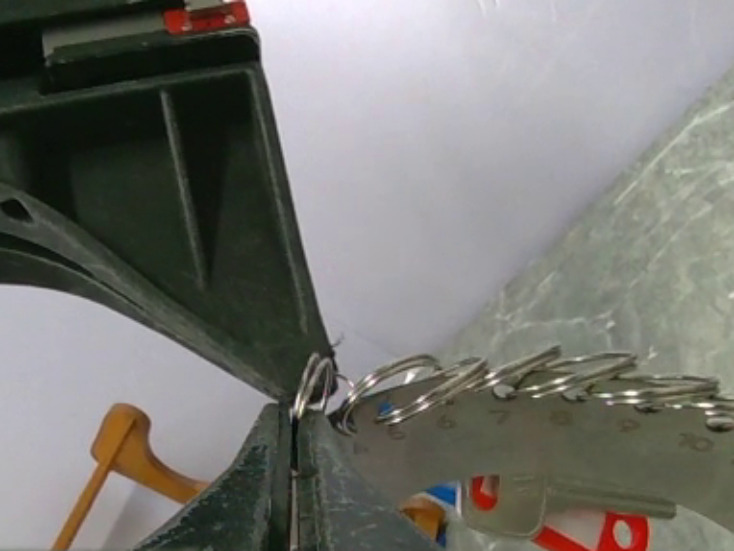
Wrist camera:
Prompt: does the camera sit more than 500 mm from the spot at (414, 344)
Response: yep

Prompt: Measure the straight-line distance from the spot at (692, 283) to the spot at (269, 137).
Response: Best guess: 435 mm.

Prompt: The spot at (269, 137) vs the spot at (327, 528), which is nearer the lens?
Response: The nearer one is the spot at (327, 528).

